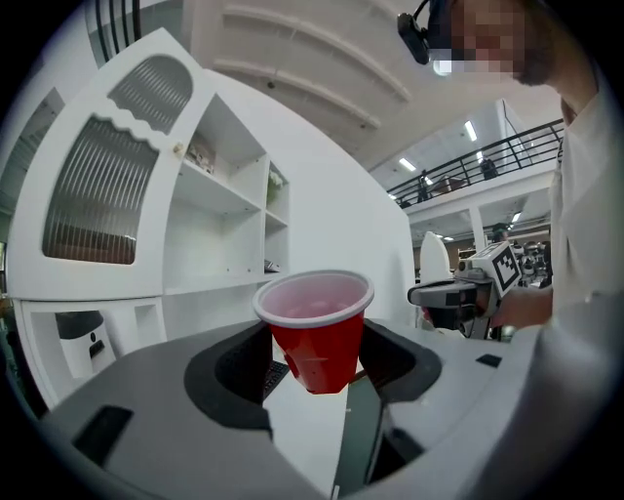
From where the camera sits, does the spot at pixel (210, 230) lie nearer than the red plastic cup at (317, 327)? No
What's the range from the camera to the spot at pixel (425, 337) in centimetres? About 6.2 cm
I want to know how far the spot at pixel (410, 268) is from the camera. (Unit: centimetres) About 198.5 cm
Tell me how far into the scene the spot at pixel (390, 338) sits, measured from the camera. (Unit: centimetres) About 7.2 cm
